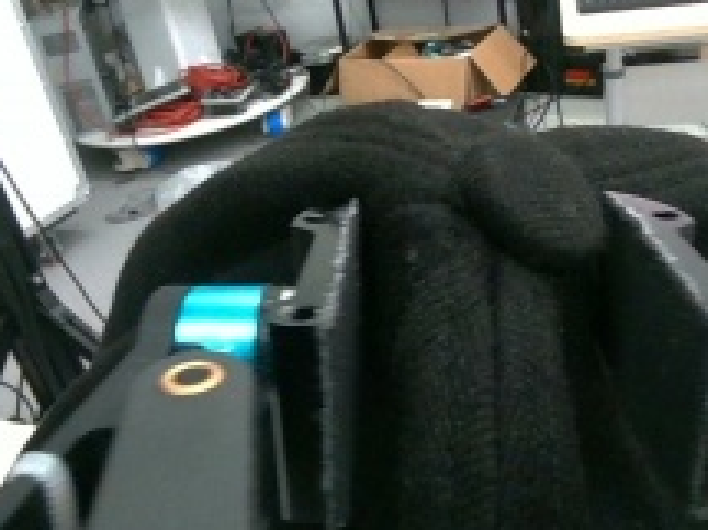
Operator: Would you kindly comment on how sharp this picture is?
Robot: The picture is rather soft and slightly blurry overall, with little fine detail in the background.
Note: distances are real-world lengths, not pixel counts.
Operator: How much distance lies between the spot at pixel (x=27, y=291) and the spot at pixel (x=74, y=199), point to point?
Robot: roughly 1.03 m
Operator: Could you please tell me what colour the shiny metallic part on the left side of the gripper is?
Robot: Bright turquoise blue
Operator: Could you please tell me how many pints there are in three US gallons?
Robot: 24 US pints
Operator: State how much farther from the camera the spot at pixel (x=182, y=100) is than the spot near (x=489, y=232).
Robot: roughly 2.61 m
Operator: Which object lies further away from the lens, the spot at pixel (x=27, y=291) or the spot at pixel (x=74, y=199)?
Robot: the spot at pixel (x=74, y=199)
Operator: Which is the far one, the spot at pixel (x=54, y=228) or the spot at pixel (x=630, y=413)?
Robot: the spot at pixel (x=54, y=228)
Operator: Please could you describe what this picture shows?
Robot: A dark, knitted-looking fabric item sits between the jaws of a gripper, with a cluttered room behind it containing an open cardboard box and a table with cables on it.
